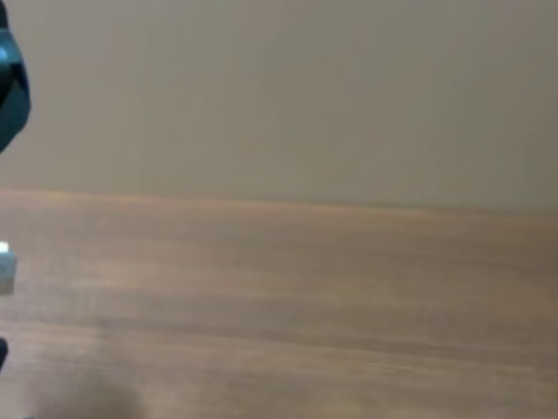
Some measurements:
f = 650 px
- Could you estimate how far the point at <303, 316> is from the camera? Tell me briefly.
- Maybe 46.7 cm.
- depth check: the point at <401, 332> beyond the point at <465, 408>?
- Yes
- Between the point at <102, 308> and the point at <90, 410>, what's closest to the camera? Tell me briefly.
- I'd say the point at <90, 410>.
